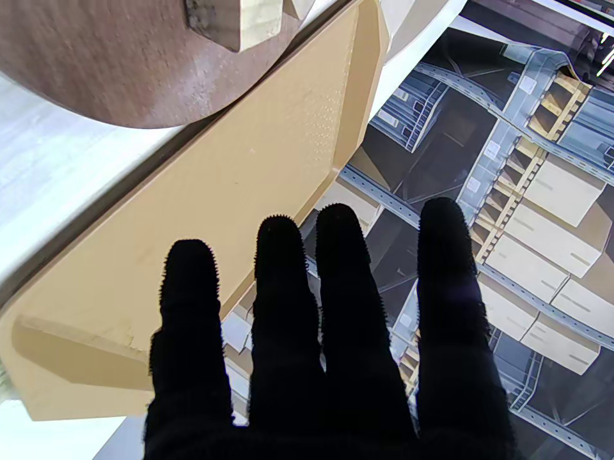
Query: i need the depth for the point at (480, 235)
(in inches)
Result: 23 inches.
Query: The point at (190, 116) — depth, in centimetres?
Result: 17 centimetres.
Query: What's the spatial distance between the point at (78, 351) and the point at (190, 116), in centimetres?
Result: 15 centimetres.
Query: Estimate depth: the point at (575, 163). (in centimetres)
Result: 59 centimetres.
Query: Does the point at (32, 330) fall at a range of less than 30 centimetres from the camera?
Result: Yep.
